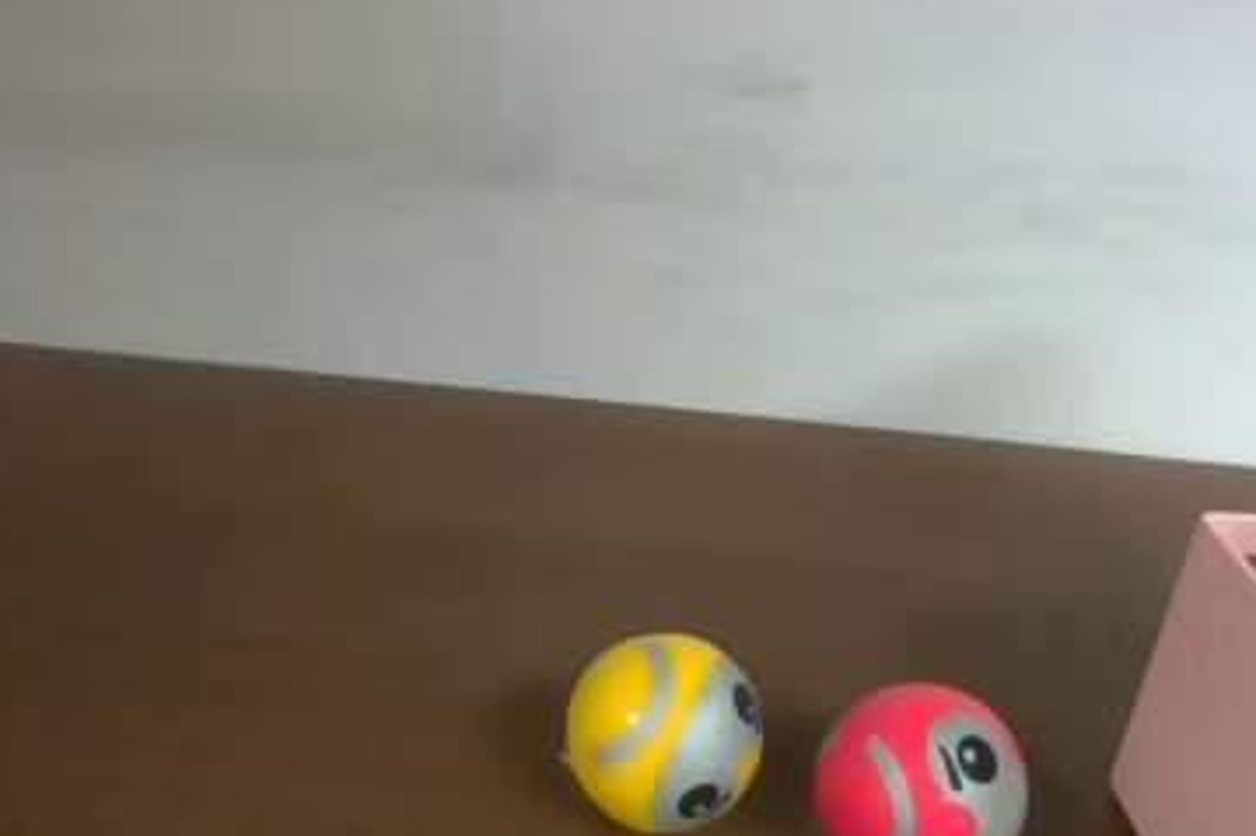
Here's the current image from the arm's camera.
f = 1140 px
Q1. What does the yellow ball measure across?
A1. 5.6 cm

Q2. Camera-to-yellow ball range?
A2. Close to 32.1 cm.

